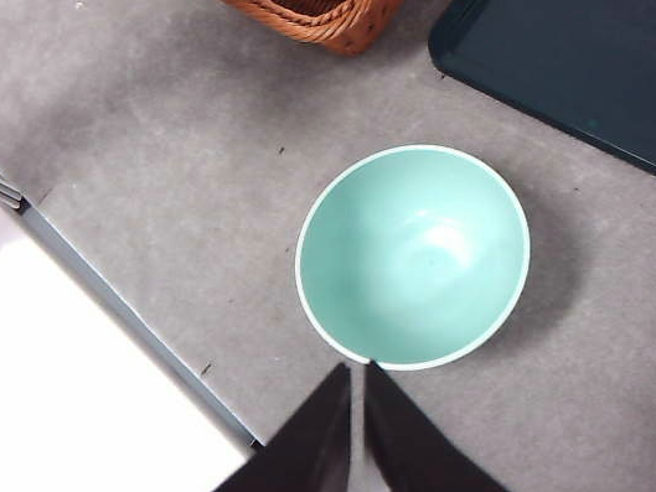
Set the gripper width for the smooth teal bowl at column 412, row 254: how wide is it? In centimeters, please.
Approx. 12.1 cm

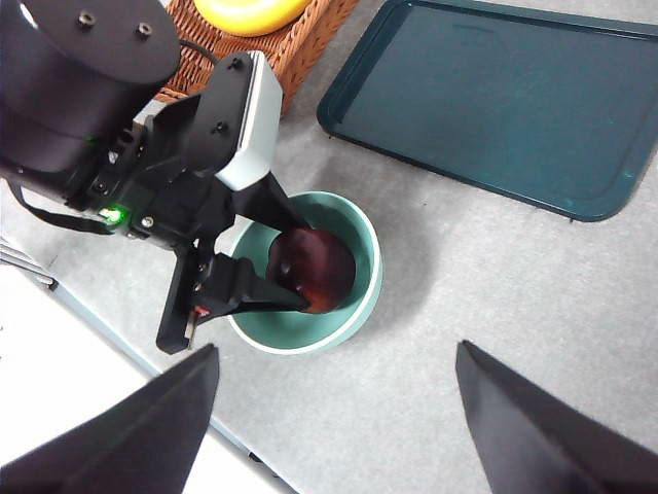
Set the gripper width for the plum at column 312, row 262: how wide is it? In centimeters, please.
Approx. 6.4 cm

